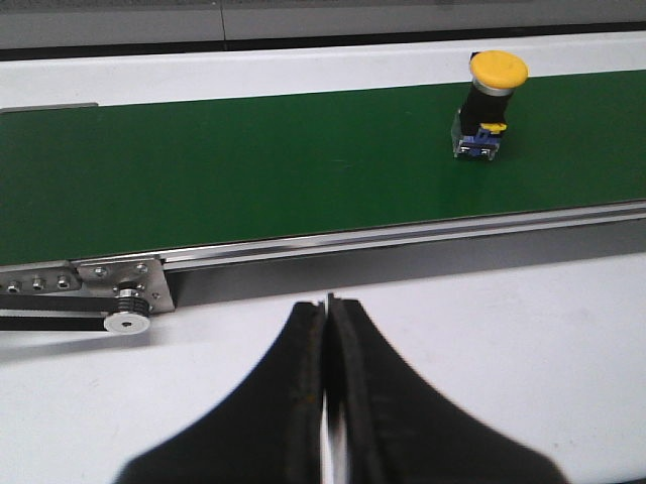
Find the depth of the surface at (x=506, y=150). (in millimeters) Around 383 millimeters.
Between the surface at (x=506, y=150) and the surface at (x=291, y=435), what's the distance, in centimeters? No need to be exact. Around 36 centimeters.
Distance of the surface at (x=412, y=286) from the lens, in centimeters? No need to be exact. Around 39 centimeters.
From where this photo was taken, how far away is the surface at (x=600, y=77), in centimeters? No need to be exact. Around 45 centimeters.
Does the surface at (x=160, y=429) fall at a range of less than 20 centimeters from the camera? No.
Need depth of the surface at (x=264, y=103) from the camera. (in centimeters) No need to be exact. Around 41 centimeters.
